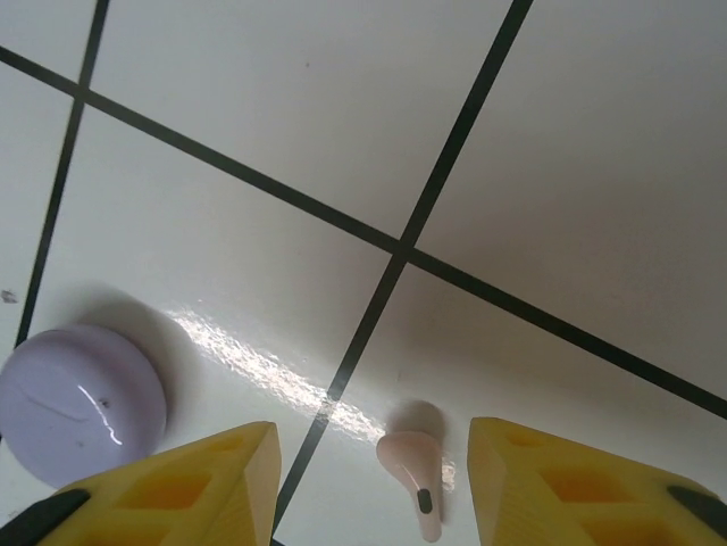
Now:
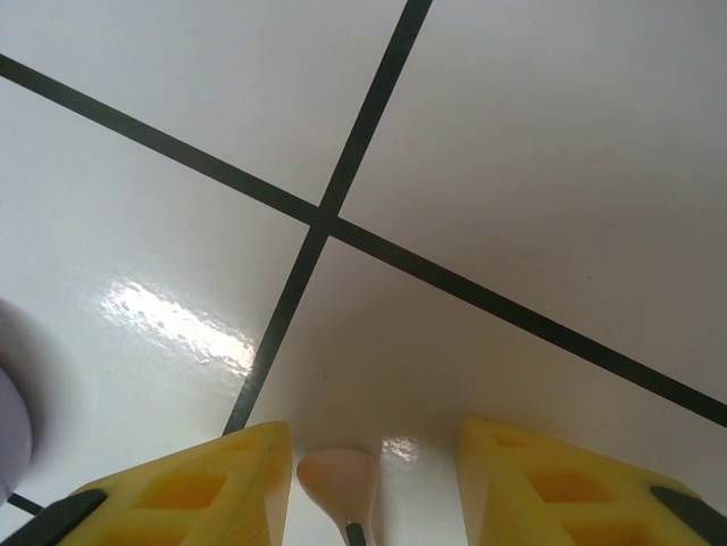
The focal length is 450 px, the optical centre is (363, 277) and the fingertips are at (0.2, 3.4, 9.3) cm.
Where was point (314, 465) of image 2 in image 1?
[390, 444]
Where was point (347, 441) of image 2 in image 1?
[417, 426]
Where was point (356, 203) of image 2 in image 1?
[430, 236]
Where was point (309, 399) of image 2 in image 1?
[387, 392]
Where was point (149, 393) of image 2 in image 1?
[258, 382]
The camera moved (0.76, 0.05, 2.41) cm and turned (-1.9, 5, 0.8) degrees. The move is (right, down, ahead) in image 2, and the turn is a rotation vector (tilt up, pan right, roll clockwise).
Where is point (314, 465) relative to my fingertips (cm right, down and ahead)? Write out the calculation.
Same point in image 1: (390, 444)
Lens distortion: small
Corrected for the turn = (390, 444) rotated by (1.9, -5, -0.8) degrees = (353, 427)
Parallax in x = 353 − 314 = 39 px
Pixels from centre = 353 − 363 = -10 px
Depth = (focal length × move right − pixels from centre × move ahead) ÷ parallax = (450 × 0.76 − (-10) × 2.41) ÷ 39 = (342 − (-24.1)) ÷ 39 = 366.1 ÷ 39 = 9.4 cm
Right of the camera = (x − centre x) × depth ÷ focal length = (314 − 363) × 9.4 ÷ 450 = -1.0 cm
Down from the camera = (y − centre y) × depth ÷ focal length = (465 − 277) × 9.4 ÷ 450 = 3.9 cm
From the fingertips = (right, down, depth) − fingertips = (-1.0, 3.9, 9.4) − (0.2, 3.4, 9.3) = (-1.2, 0.5, 0.1) cm
Is that point where the fingertips would close? yes
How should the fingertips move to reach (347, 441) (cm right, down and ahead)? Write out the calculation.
Same point in image 1: (417, 426)
Lens distortion: small
Corrected for the turn = (417, 426) rotated by (1.9, -5, -0.8) degrees = (379, 408)
Parallax in y = 408 − 441 = -33 px
Pixels from centre = 408 − 277 = 131 px
Depth = (focal length × move down − pixels from centre × move ahead) ÷ parallax = (450 × 0.05 − 131 × 2.41) ÷ (-33) = (22.5 − 315.71) ÷ (-33) = -293.21 ÷ (-33) = 8.9 cm
Right of the camera = (x − centre x) × depth ÷ focal length = (347 − 363) × 8.9 ÷ 450 = -0.3 cm
Down from the camera = (y − centre y) × depth ÷ focal length = (441 − 277) × 8.9 ÷ 450 = 3.2 cm
From the fingertips = (right, down, depth) − fingertips = (-0.3, 3.2, 8.9) − (0.2, 3.4, 9.3) = (-0.5, -0.2, -0.4) cm
Is that point where the fingertips would close? yes
